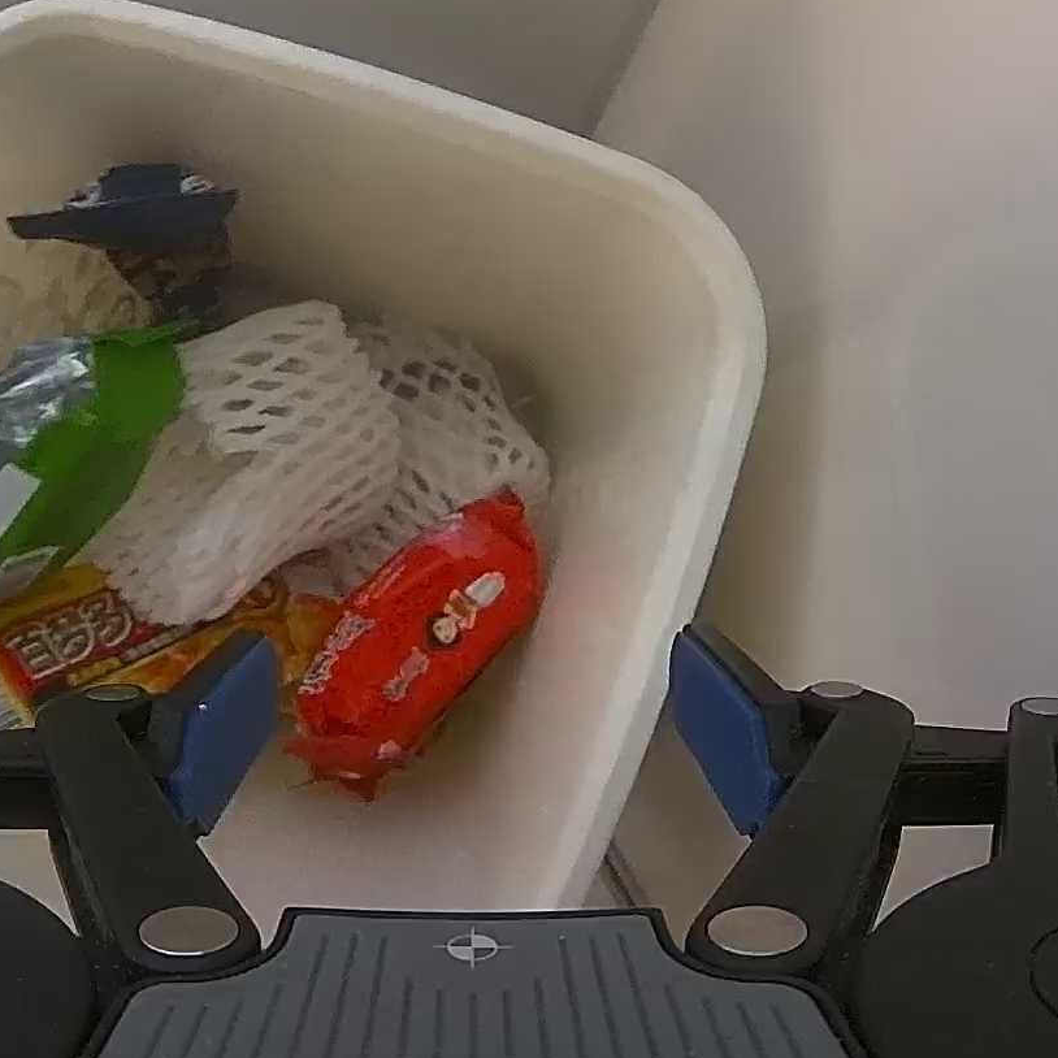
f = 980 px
Would you say the red wrapper is wider than 2 cm? (yes/no)
Answer:
yes
Which sits in front relative to the camera, the red wrapper or the green packet?
Answer:
the green packet
